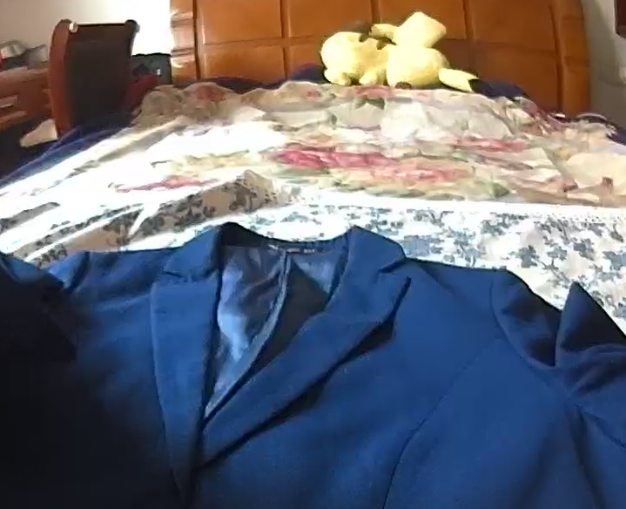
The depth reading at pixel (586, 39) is 63 inches.
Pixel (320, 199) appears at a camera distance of 27 inches.
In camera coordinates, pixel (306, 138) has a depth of 46 inches.
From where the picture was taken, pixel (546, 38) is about 63 inches away.
